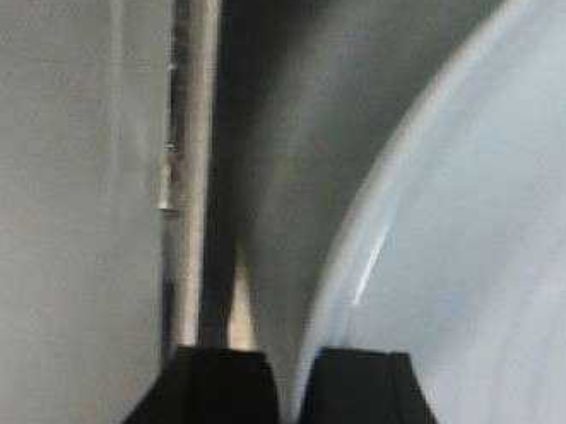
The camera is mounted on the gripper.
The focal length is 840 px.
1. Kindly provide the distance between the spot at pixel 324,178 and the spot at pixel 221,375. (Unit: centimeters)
5.3 cm
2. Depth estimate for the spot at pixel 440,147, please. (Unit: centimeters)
13.2 cm
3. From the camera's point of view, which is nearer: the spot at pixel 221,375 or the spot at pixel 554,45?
the spot at pixel 221,375
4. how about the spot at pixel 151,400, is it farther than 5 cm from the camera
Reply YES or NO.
YES
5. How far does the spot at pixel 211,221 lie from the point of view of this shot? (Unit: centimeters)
14.0 cm
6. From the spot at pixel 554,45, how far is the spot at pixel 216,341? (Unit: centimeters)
7.4 cm
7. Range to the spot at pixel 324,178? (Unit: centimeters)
14.7 cm
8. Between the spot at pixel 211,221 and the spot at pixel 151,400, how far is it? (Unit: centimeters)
4.7 cm
